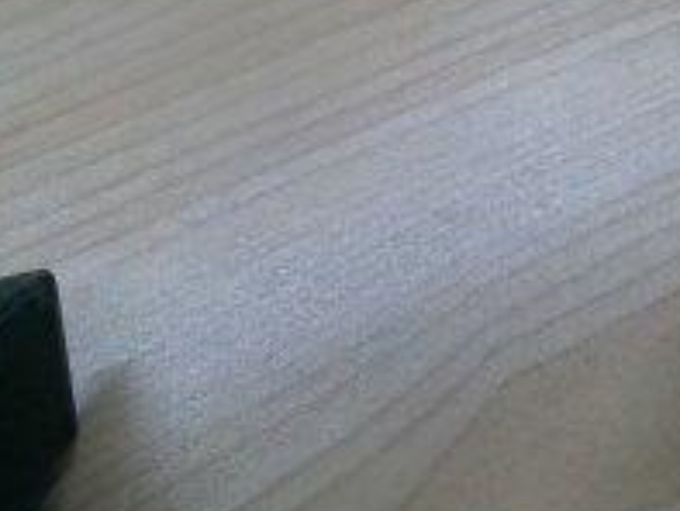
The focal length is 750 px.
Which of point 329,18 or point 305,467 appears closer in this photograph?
point 305,467

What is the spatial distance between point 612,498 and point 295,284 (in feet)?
0.166

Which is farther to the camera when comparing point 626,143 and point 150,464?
point 626,143

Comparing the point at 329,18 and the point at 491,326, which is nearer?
the point at 491,326

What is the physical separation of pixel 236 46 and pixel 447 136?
3.9 cm

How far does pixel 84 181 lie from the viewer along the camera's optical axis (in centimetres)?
11.5

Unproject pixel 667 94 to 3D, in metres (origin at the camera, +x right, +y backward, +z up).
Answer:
(0.054, -0.121, 0.026)

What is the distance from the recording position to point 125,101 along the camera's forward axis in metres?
0.122

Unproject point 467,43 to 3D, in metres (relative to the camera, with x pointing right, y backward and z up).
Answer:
(0.022, -0.126, 0.036)

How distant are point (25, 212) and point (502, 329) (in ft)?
0.237

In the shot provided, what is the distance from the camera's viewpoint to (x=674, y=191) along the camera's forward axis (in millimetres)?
113

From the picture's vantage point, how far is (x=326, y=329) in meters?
0.104

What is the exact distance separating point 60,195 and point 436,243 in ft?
0.188

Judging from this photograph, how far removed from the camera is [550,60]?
0.125m

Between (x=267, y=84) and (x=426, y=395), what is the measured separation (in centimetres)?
5.7

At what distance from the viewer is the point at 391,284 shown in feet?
0.351

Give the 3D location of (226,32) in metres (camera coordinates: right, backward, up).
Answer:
(-0.019, -0.128, 0.038)

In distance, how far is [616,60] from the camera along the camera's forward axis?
12.5 centimetres

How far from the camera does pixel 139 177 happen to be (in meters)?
0.115

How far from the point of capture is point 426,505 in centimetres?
9.3

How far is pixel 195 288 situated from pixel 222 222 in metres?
0.011
